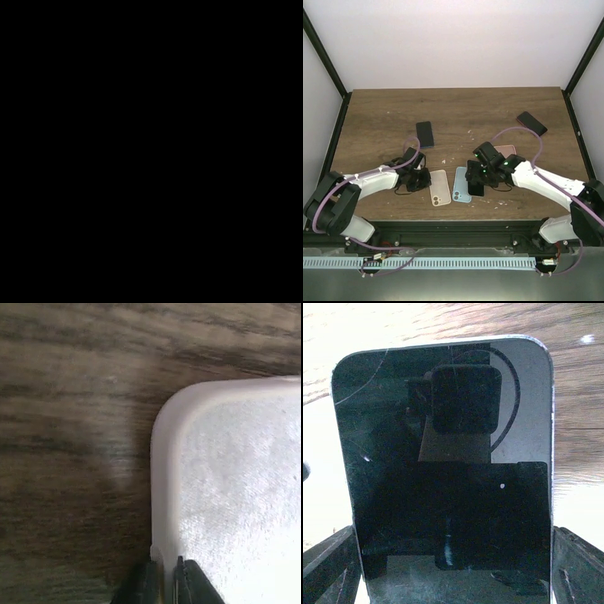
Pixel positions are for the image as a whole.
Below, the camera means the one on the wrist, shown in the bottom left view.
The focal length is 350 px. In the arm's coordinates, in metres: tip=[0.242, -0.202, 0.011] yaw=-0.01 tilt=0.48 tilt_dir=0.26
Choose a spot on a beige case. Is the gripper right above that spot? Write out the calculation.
Beige case: pixel (276, 505)
Where the gripper would land: (165, 581)
Gap right in the picture ≈ 0.041 m
Gap up in the picture ≈ 0.012 m
Picture right, in the arm's axes = (cos(yaw), sin(yaw)) = (cos(-0.01), sin(-0.01)) = (1.000, -0.010)
Picture up, in the arm's axes = (-sin(yaw), cos(yaw)) = (0.010, 1.000)
Move = gap right · picture right + gap up · picture up = 0.041 · (1.000, -0.010) + 0.012 · (0.010, 1.000) = (0.041, 0.012) m
Goal = tip + move = (0.242, -0.202) + (0.041, 0.012) = (0.283, -0.190) m
Length of the move = √(0.041² + 0.012²) = 0.043 m
Lined up (within 0.02 m)? 0.043 ≥ 0.02, so no
